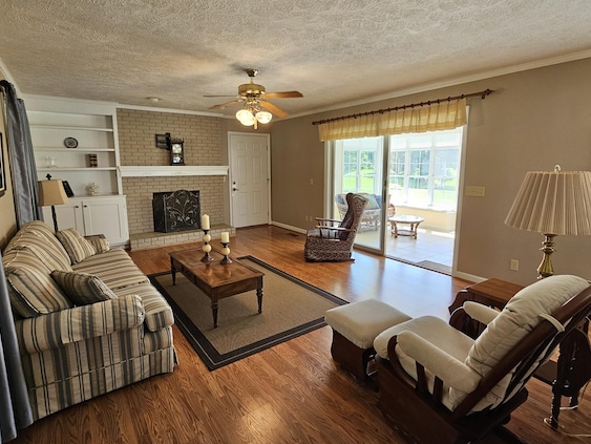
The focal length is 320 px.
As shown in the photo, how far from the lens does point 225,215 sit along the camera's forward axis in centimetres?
668

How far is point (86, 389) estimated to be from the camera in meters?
1.91

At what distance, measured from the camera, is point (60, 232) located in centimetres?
338

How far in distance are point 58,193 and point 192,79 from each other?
2052 mm

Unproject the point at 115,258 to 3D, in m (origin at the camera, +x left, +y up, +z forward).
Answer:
(1.90, -0.39, 3.35)

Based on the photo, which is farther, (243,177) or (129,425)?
(243,177)

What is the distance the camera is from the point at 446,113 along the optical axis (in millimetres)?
3850

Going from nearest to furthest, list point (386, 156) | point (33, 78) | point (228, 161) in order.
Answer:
point (33, 78), point (386, 156), point (228, 161)

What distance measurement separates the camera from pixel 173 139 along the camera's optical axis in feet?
19.2

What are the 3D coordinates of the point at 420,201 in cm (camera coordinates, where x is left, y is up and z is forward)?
(-287, 49, 749)

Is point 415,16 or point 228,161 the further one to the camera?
point 228,161

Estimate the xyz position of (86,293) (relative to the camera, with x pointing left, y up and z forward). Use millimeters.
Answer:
(1274, -434, 1936)

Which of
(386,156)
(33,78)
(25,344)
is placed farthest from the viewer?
(386,156)

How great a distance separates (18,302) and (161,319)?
2.49 ft

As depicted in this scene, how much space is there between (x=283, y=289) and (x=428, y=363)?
2.31 meters

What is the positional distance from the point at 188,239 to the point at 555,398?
5.20 m

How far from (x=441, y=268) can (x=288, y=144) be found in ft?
12.1

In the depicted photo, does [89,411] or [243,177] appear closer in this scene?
[89,411]

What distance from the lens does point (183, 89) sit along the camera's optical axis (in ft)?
13.7

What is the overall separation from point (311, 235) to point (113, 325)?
317 centimetres

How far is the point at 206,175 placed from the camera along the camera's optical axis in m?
6.34

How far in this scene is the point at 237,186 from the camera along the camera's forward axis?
6.76 metres

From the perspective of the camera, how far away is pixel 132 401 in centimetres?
196
